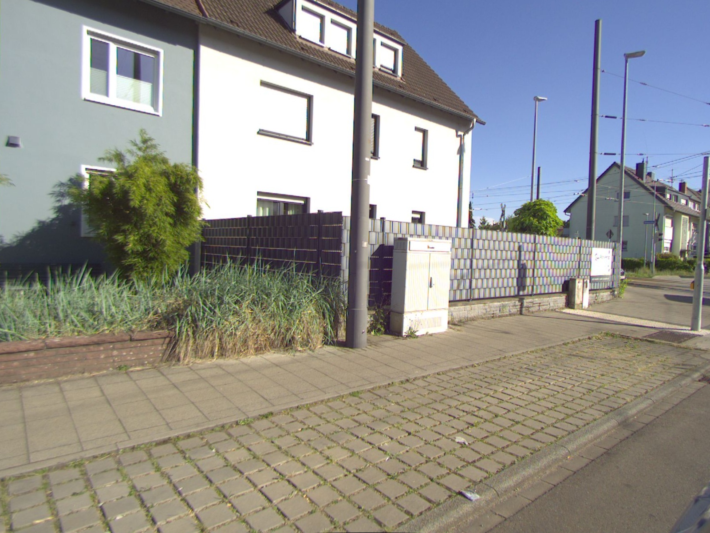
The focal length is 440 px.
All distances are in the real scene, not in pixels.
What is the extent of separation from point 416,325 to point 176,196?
5322mm

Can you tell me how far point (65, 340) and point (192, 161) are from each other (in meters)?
7.43

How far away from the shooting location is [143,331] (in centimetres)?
510

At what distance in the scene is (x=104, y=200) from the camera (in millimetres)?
8274

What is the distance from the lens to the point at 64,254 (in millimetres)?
9640

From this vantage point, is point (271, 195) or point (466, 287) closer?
point (466, 287)

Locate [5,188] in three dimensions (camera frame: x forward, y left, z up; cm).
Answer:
(897, 691, 148)

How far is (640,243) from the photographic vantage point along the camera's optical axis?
47735 millimetres

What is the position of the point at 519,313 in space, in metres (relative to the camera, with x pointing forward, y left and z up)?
(9.97, -3.78, -1.03)

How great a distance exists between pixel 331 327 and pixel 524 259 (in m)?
5.87

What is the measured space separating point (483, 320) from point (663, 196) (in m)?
48.6

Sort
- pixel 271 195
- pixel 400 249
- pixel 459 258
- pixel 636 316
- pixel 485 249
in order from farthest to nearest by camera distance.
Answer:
pixel 271 195 → pixel 636 316 → pixel 485 249 → pixel 459 258 → pixel 400 249

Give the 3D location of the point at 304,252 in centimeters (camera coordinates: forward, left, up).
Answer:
(769, 87, 24)

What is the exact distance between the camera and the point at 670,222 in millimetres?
46631

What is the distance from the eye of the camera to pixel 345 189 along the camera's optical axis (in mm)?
14006

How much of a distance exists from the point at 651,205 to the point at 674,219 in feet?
11.9

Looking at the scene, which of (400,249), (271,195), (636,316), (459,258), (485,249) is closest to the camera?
(400,249)

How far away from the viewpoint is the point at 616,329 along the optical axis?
865 centimetres

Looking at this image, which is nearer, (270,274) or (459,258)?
(270,274)

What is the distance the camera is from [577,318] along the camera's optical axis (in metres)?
9.53

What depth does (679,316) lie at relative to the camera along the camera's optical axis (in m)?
10.5

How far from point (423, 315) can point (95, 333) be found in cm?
466

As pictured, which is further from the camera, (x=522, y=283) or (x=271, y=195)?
(x=271, y=195)
